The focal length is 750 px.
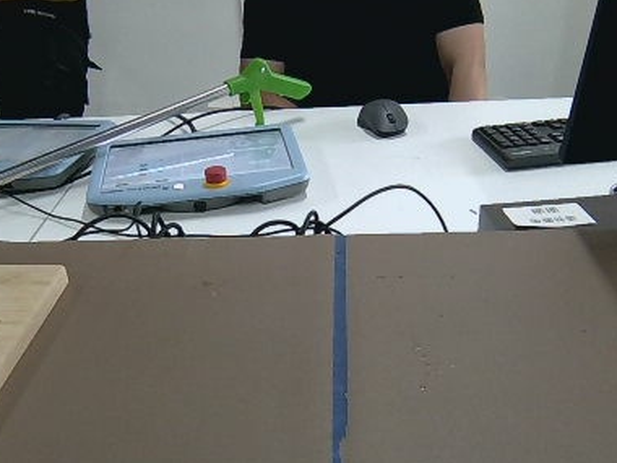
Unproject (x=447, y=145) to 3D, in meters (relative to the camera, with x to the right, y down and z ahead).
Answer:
(0.208, -0.129, 1.161)

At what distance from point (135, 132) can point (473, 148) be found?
1.713 feet

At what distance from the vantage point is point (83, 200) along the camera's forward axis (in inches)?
40.84

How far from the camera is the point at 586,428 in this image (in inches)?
18.01

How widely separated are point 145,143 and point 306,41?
0.547 metres

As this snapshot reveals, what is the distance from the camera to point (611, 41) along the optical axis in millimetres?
668

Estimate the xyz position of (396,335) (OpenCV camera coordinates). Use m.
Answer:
(0.064, 0.076, 0.548)

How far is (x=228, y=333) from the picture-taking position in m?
0.556

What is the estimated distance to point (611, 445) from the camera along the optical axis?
0.443 m

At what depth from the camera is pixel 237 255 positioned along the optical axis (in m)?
0.663

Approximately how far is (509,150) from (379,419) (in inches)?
27.88

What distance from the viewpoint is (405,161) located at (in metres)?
1.115

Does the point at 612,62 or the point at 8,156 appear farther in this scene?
the point at 8,156

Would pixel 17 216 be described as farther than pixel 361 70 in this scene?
No

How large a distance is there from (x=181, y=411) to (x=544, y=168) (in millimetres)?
748

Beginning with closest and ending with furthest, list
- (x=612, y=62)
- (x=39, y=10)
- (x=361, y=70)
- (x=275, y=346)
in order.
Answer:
(x=275, y=346), (x=612, y=62), (x=361, y=70), (x=39, y=10)

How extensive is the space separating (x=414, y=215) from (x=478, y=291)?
362 millimetres

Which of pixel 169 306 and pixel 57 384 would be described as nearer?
pixel 57 384

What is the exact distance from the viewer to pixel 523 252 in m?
0.652

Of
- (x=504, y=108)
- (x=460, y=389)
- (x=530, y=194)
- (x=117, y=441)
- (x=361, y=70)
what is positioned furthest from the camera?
(x=361, y=70)

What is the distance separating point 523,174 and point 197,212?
0.449 metres

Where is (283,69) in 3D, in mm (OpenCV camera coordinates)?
(-54, -337, 1592)

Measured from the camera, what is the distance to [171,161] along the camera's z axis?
1075 mm
